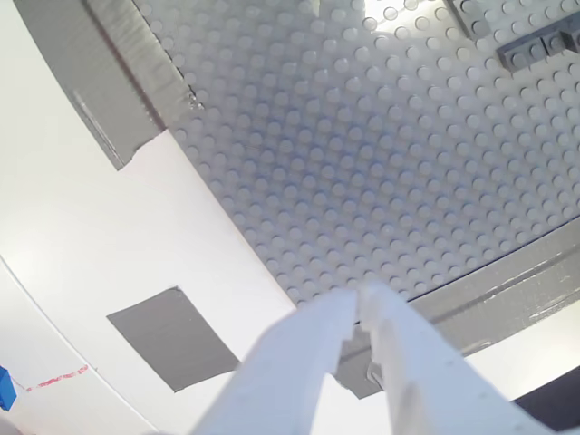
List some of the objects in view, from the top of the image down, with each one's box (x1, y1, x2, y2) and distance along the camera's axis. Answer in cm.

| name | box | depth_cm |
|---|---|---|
| gray duct tape strip | [15, 0, 196, 169] | 17.0 |
| gray lego baseplate | [137, 0, 580, 304] | 18.0 |
| gray duct tape strip | [336, 219, 580, 398] | 21.0 |
| gray duct tape strip | [107, 287, 238, 392] | 22.7 |

